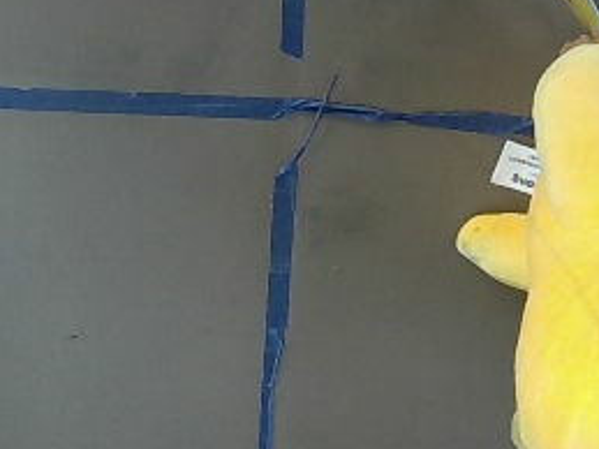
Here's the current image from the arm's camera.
> How far is point column 269, row 313 from where the picture was taken? Report lengths in centimetres. Answer in a sentence.
That's 49.5 cm.
> Estimate depth: point column 290, row 75. Report lengths in centimetres. Tell me briefly.
Around 47.4 cm.
> Estimate depth: point column 327, row 385. Report lengths in centimetres. Tell me briefly.
Looks like 50.5 cm.
> What's the distance from my viewpoint to point column 21, row 128? Report lengths in centimetres. Answer in a sentence.
The depth is 46.9 cm.
> Is point column 126, row 146 at less than 40 cm from the camera?
no
> i need the depth for point column 253, row 378
Report lengths in centimetres. Tell me briefly.
Somewhere near 50.1 cm.
